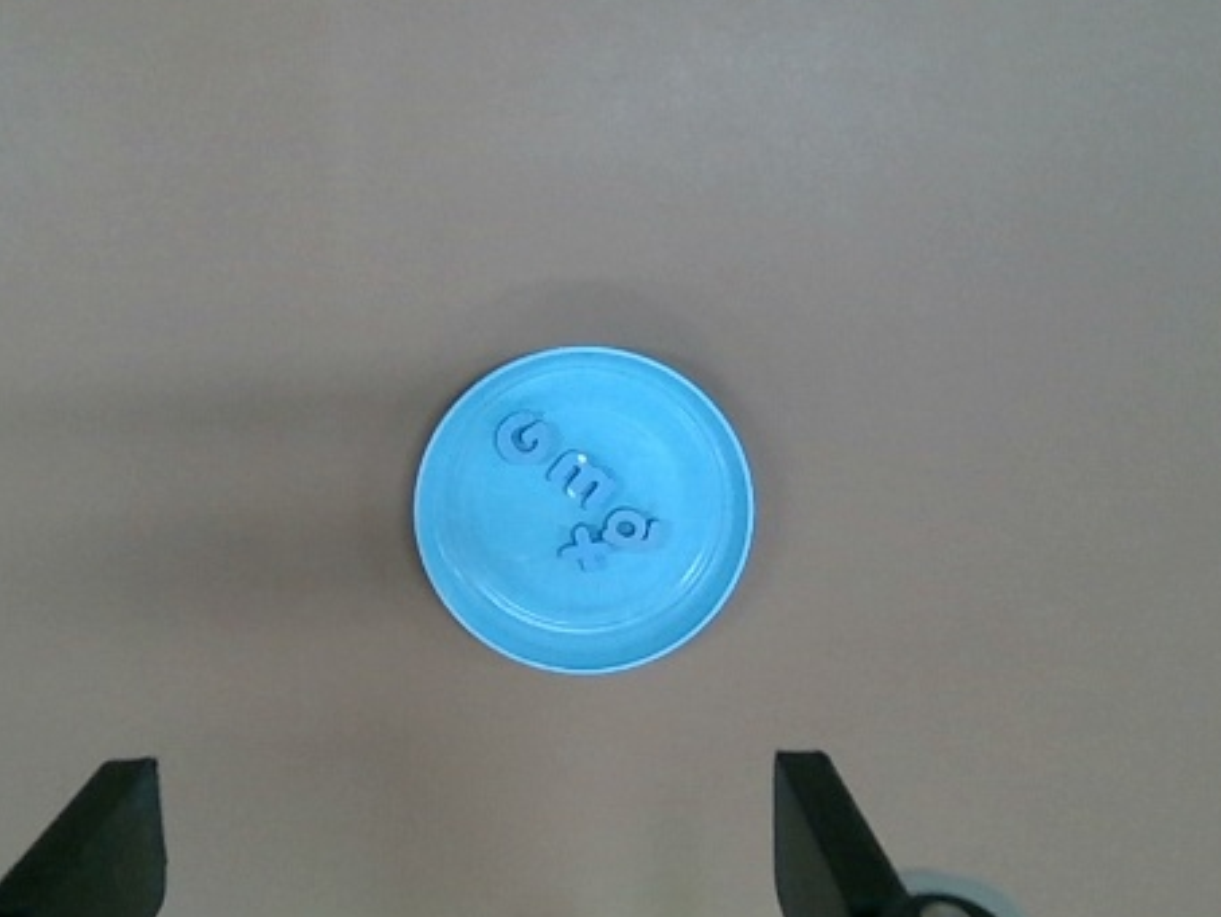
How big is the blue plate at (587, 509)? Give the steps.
Physical size ≈ 19.6 cm
Edges: (415, 510), (751, 510)
Apparent size = 751 − 415 = 336 px
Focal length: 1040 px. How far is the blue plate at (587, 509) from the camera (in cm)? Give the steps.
Distance = focal length × physical size / apparent size = 1040 × 19.6 / 336 = 60.7 cm
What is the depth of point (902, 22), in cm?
57.9
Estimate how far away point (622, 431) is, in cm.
61.6
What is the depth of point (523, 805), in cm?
66.6
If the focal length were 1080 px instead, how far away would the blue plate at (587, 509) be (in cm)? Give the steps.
Distance = focal length × physical size / apparent size = 1080 × 19.6 / 336 = 63.0 cm
